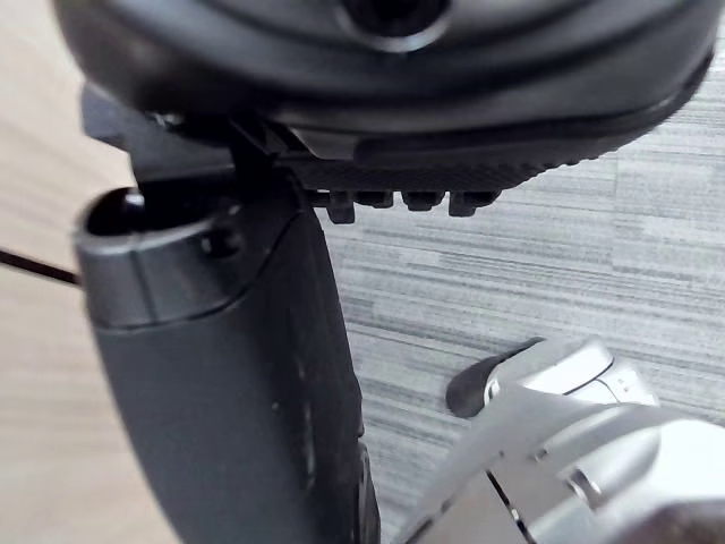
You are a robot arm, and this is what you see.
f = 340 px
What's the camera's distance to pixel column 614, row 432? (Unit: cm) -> 16.2 cm from the camera.
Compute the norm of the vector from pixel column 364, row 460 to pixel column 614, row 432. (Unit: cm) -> Roughly 13.7 cm in a straight line.
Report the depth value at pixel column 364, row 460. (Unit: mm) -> 97 mm from the camera.
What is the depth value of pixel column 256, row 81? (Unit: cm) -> It's 4.3 cm away.
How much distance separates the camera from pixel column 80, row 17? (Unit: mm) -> Close to 41 mm.
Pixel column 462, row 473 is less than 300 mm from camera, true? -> Yes.
